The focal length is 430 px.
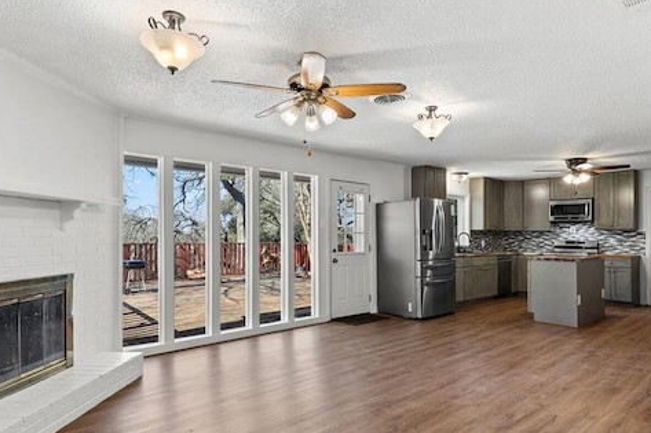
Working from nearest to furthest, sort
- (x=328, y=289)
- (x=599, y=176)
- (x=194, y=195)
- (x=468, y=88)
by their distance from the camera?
(x=468, y=88)
(x=194, y=195)
(x=328, y=289)
(x=599, y=176)

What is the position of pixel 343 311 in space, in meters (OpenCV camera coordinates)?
(0.26, 1.41, 6.28)

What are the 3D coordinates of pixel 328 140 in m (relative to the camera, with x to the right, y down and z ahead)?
(0.03, -0.93, 5.49)

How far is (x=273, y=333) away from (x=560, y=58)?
4116mm

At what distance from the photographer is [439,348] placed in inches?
181

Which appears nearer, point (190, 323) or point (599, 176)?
point (190, 323)

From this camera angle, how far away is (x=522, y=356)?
14.0ft

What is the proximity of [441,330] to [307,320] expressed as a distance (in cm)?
177

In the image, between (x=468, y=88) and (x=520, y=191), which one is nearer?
(x=468, y=88)

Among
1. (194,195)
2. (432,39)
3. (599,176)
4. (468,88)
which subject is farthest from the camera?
(599,176)

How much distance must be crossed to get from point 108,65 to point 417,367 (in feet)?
11.5

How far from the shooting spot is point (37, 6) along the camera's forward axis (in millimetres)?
2371

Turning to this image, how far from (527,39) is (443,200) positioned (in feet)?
14.8

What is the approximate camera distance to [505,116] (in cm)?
442

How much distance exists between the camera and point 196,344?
15.3ft

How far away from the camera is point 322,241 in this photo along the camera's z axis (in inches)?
238

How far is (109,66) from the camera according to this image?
10.4 ft

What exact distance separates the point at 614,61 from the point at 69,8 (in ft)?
11.2

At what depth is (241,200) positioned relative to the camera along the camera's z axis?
563cm

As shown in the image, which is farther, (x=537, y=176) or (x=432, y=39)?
(x=537, y=176)

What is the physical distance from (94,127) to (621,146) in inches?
246

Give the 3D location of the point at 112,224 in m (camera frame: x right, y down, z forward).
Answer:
(-2.03, 0.09, 4.12)

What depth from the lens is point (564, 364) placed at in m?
3.96
